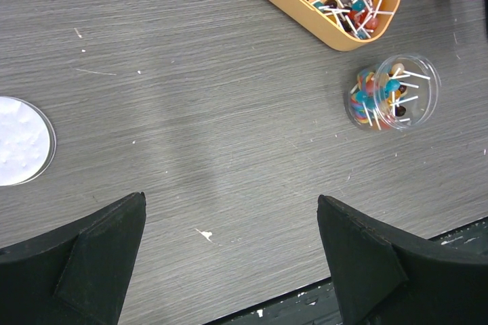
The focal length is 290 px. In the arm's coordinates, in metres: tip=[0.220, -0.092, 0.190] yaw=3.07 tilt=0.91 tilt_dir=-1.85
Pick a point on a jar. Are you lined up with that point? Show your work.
Jar: at (392, 96)
Where the gripper would land if it went straight down: (191, 182)
Gap right in the picture ≈ 0.223 m
Gap up in the picture ≈ 0.097 m
Picture right, in the arm's axes = (cos(yaw), sin(yaw)) = (cos(3.07), sin(3.07)) = (-0.997, 0.072)
Picture up, in the arm's axes = (-sin(yaw), cos(yaw)) = (-0.072, -0.997)
Move = gap right · picture right + gap up · picture up = 0.223 · (-0.997, 0.072) + 0.097 · (-0.072, -0.997) = (-0.229, -0.081) m
Target = tip + move = (0.220, -0.092) + (-0.229, -0.081) = (-0.009, -0.173) m
Distance to move = √((-0.229)² + (-0.081)²) = 0.243 m
Lined up (within 0.02 m)? 0.243 ≥ 0.02, so no
